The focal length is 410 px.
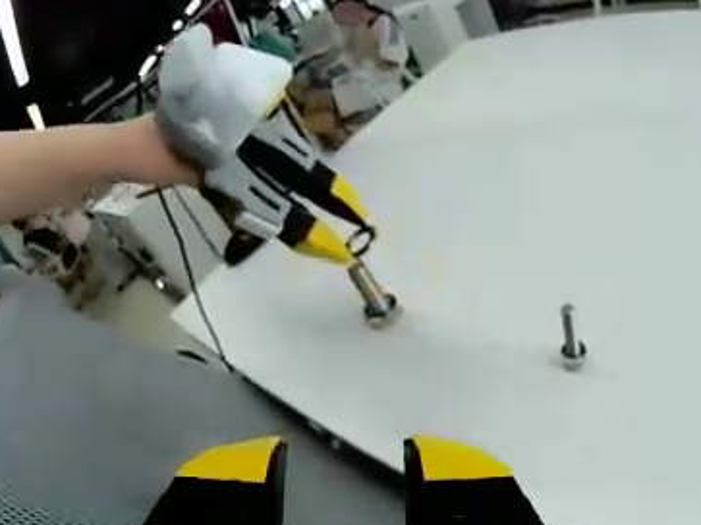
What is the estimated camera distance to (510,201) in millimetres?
444

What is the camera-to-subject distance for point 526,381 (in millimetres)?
274

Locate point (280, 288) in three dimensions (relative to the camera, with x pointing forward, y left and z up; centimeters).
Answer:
(54.4, 9.3, -3.5)

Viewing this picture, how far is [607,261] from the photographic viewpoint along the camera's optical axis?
0.311 meters

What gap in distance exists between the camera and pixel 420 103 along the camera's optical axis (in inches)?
33.86

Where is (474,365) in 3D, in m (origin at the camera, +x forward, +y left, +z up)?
(0.308, -0.099, -0.082)

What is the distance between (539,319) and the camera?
308 millimetres

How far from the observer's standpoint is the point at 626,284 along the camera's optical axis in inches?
11.13

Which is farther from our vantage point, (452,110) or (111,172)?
(452,110)

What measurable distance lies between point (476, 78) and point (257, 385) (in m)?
0.785

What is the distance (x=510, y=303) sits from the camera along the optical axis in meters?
0.336

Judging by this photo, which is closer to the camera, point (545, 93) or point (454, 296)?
point (454, 296)

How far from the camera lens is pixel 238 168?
10.70 inches

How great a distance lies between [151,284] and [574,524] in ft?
12.798

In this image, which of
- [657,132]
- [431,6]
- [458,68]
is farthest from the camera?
[431,6]

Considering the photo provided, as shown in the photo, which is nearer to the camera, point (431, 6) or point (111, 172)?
point (111, 172)

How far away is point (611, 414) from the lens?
0.218m

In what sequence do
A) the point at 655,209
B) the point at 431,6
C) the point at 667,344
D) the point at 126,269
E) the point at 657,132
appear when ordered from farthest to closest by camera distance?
the point at 126,269 → the point at 431,6 → the point at 657,132 → the point at 655,209 → the point at 667,344

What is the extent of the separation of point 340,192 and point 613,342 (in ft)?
0.825

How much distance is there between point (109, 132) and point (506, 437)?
0.360 metres

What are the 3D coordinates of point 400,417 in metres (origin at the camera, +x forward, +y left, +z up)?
(0.304, -0.041, -0.122)

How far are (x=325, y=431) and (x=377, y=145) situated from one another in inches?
22.91

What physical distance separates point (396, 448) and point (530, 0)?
15.266 feet
